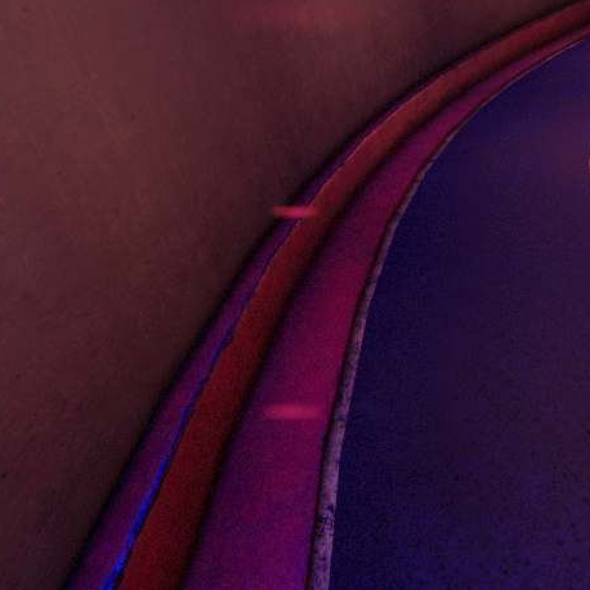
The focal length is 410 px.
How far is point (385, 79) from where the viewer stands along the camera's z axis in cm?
1616

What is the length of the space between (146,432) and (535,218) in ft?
32.1

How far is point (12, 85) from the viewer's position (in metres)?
4.38

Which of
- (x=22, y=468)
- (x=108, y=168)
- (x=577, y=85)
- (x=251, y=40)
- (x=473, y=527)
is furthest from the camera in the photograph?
(x=577, y=85)

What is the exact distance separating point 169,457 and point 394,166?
1267cm

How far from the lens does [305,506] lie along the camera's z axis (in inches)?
223

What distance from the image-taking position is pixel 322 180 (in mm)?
11939

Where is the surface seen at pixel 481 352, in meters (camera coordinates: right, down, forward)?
(3.24, 1.00, 7.19)

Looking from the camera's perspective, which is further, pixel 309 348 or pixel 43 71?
pixel 309 348

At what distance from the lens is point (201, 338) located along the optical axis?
7.29 metres

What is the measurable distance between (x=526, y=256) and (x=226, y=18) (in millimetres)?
8024

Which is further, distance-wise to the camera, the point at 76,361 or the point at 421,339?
the point at 421,339

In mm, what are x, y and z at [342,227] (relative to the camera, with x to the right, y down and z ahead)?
(1377, -1974, 12088)

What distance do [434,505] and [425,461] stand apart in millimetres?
627

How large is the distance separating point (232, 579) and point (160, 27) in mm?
8230

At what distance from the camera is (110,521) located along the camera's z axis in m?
4.83

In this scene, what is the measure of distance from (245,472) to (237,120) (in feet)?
22.7

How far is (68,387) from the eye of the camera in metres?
4.67

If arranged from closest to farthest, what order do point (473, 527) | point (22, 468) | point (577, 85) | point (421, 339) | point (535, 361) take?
point (22, 468) < point (473, 527) < point (535, 361) < point (421, 339) < point (577, 85)

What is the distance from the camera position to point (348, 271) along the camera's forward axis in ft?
33.2

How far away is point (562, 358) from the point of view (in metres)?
6.64

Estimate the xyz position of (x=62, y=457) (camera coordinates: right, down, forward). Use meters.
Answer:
(-2.54, 1.78, 4.48)

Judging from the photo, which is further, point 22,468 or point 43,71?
point 43,71
